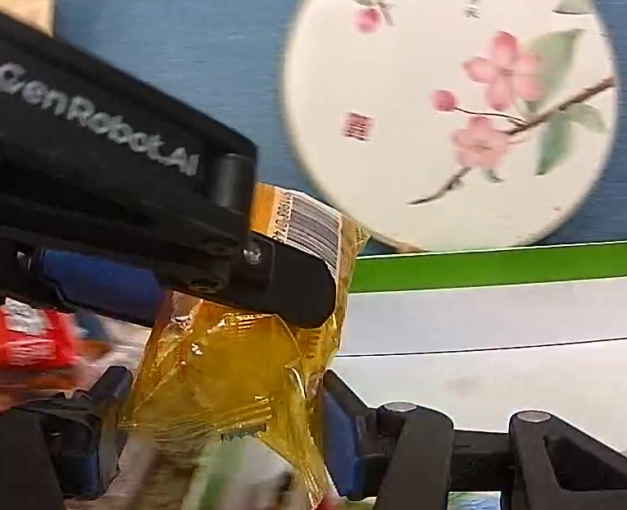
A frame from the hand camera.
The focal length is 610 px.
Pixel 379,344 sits 38.0 centimetres from the camera.
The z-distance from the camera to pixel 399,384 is 35.5 centimetres.
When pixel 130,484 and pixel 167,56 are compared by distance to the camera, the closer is pixel 130,484.
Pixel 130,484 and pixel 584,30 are 33.1 centimetres apart.
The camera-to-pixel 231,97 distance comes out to 38.2 centimetres.
